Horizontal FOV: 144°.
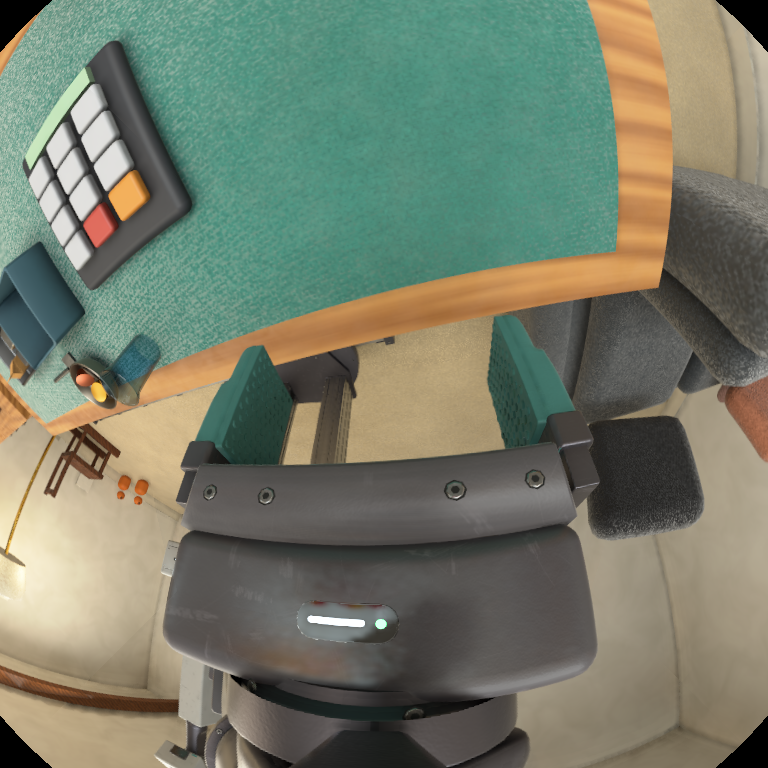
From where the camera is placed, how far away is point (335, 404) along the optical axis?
1.062 metres

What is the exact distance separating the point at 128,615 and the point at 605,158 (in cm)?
509.2

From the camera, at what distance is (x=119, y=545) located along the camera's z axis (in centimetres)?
246.5

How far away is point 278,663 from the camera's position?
1.48 inches

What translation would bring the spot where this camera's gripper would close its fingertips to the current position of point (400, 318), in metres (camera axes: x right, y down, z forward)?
(0.020, -0.064, 0.203)

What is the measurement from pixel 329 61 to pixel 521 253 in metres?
0.252

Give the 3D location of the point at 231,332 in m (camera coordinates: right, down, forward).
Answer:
(-0.188, -0.063, 0.341)

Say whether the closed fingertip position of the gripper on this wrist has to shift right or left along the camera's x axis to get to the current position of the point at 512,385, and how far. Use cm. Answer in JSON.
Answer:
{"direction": "right", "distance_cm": 4.5}

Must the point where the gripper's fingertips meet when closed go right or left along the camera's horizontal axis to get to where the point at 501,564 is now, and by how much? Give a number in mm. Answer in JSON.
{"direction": "right", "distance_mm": 23}

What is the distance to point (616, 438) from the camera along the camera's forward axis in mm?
655

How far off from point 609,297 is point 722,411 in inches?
66.27

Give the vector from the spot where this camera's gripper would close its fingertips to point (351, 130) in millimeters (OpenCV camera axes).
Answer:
(-25, -199, 58)

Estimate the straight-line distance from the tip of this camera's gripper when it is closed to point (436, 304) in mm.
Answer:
212

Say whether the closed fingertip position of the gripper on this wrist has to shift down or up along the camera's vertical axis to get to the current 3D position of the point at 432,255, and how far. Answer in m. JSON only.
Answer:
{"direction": "up", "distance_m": 0.115}

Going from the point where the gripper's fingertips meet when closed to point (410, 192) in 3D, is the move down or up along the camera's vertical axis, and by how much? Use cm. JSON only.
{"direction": "up", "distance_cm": 15.8}

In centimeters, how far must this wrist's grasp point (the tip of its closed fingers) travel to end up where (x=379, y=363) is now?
132.4

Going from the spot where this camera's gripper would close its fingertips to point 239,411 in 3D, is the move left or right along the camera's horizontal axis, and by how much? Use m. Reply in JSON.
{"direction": "left", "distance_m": 0.050}

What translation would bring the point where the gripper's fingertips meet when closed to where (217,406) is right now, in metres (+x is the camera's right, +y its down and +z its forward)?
(-0.059, 0.017, -0.032)

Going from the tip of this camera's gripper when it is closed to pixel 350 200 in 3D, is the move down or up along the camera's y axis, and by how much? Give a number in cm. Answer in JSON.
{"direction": "up", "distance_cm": 15.3}

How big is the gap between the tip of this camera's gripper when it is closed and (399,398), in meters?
1.504
